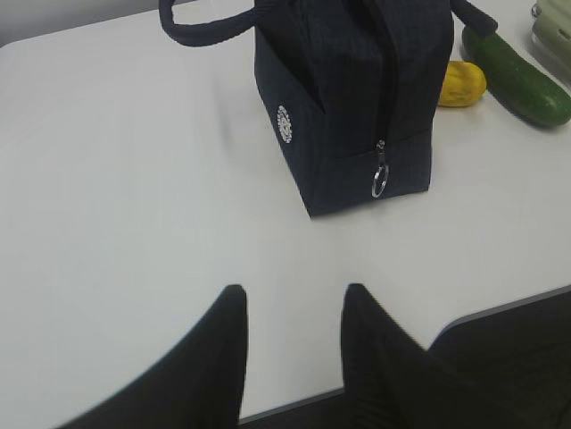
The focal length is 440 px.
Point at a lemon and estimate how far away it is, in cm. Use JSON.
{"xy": [462, 85], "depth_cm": 45.6}
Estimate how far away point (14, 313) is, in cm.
38.8
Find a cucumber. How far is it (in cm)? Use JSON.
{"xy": [517, 76], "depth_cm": 46.1}
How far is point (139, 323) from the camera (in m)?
0.37
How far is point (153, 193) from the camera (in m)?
0.45
